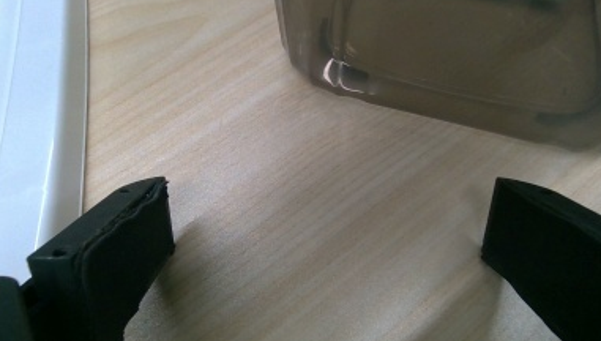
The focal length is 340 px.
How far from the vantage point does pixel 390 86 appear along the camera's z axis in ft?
0.420

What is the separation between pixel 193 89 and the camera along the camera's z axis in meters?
0.127

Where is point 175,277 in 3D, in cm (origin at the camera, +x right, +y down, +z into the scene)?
(-3.6, 3.1, 9.8)

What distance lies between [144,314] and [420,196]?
0.089 m

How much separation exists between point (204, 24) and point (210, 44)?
0.012 meters

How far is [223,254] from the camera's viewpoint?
0.331 ft

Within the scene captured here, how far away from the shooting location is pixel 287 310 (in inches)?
3.72

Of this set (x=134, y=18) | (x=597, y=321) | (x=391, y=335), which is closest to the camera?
(x=597, y=321)

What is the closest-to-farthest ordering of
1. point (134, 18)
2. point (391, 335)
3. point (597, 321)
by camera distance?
1. point (597, 321)
2. point (391, 335)
3. point (134, 18)

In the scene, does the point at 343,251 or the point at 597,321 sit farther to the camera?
the point at 343,251

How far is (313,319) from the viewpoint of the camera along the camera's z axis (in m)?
0.093

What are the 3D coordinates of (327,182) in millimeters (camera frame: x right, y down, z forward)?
(9, 4, 111)

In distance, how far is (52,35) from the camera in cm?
12.8

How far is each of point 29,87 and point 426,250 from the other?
0.472ft

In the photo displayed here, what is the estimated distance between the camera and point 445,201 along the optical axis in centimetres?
10.9

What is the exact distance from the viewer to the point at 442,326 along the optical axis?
0.093 m

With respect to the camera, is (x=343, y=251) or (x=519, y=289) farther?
(x=343, y=251)

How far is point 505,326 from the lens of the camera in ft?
0.306

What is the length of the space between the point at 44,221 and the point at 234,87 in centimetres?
7.4

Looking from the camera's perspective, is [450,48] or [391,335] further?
[450,48]

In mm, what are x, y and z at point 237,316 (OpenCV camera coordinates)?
(-17, 40, 94)

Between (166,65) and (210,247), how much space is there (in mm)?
75

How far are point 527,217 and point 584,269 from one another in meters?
0.015
